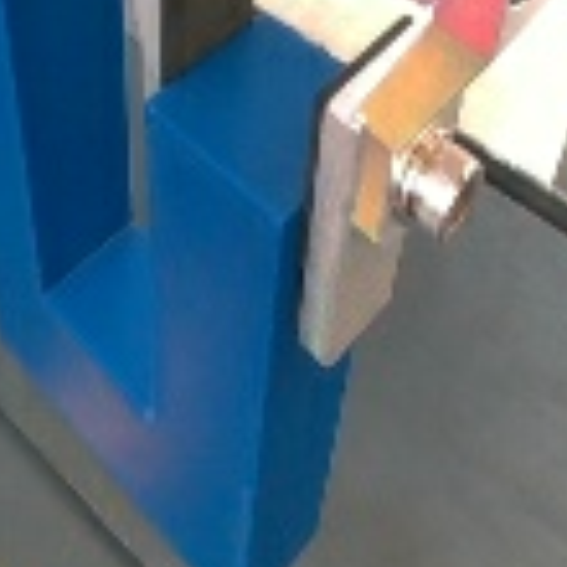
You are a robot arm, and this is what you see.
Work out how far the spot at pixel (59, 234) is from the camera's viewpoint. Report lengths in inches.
I'd estimate 7.8 inches.
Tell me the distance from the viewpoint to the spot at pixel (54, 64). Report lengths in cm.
17.7 centimetres or so.
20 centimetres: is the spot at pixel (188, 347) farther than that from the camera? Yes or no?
No.
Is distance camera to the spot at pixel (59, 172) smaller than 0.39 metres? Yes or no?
Yes.
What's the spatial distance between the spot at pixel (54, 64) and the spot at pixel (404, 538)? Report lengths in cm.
About 23.0 centimetres.
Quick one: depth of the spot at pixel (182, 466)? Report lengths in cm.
Somewhere near 18.1 centimetres.
